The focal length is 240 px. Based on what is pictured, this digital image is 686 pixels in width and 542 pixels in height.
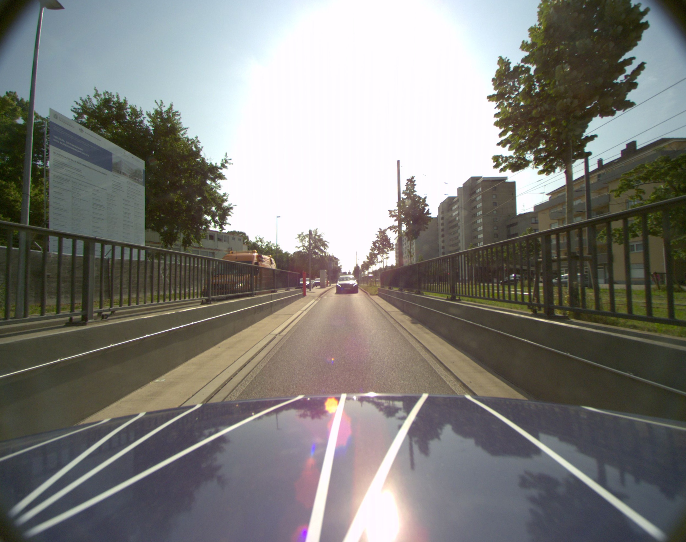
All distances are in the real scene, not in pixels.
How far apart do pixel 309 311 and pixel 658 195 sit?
2013 centimetres

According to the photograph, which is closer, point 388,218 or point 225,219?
point 388,218

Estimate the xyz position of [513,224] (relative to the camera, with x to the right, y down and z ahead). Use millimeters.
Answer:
(56099, -16413, 79749)

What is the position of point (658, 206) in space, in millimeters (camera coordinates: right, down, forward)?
(17373, -3740, 13329)

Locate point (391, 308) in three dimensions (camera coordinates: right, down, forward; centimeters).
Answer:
(204, 149, 1044)

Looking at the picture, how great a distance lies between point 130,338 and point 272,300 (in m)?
6.07

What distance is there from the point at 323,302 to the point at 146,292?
10504mm

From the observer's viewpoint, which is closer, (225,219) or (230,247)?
(225,219)

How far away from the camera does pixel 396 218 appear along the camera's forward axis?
14.0 metres

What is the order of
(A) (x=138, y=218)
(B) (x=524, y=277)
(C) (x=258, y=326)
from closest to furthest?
(B) (x=524, y=277), (C) (x=258, y=326), (A) (x=138, y=218)

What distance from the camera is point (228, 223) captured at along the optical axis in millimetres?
27828

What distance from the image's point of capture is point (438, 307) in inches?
214

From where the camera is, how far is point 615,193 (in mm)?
27081

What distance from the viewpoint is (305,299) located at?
15482 millimetres

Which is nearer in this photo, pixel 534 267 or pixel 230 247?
pixel 534 267

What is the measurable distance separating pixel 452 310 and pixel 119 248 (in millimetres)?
18158

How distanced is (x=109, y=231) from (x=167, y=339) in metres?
14.9

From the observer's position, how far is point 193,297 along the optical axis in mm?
4746

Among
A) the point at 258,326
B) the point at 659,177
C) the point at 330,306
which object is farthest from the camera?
the point at 659,177

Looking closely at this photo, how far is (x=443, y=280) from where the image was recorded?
561 cm

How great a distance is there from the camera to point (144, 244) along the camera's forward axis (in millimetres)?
15840

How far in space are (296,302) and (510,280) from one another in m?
11.4

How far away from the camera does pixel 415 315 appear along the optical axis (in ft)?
24.1
